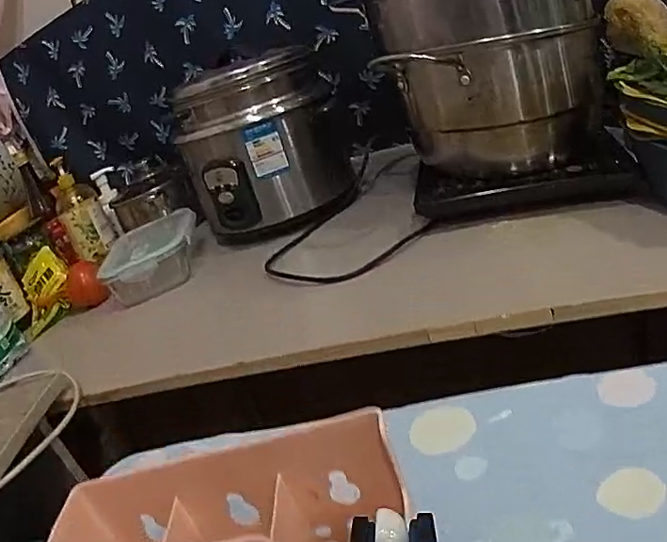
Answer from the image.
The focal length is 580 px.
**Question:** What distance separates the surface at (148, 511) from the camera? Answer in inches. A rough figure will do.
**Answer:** roughly 12 in

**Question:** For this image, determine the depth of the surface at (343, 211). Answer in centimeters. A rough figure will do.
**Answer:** roughly 88 cm

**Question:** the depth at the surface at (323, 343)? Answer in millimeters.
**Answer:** roughly 560 mm

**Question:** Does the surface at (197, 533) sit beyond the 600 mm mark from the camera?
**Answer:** no

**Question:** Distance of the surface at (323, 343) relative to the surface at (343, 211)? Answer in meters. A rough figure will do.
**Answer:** roughly 0.36 m

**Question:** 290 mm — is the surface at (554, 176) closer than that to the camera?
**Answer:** no

